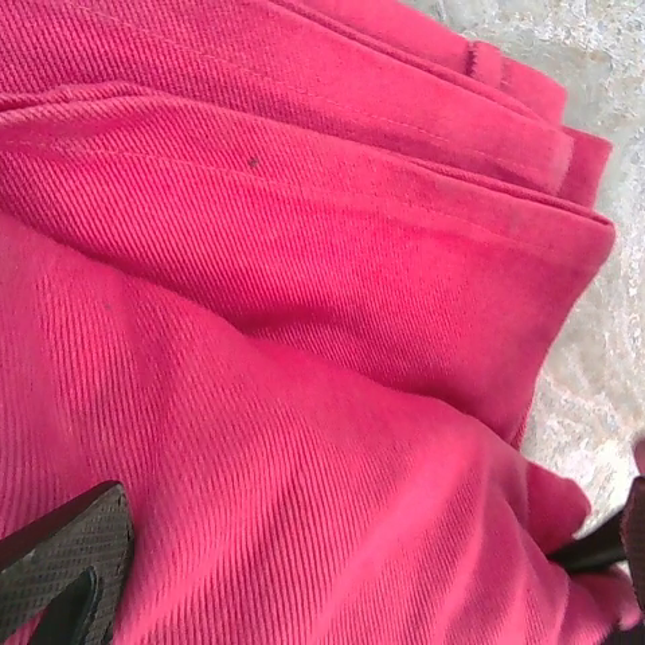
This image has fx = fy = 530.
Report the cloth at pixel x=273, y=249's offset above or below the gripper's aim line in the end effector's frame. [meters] It's 0.025m up in the gripper's frame.
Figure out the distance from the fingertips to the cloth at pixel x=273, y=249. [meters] Close to 0.082m.
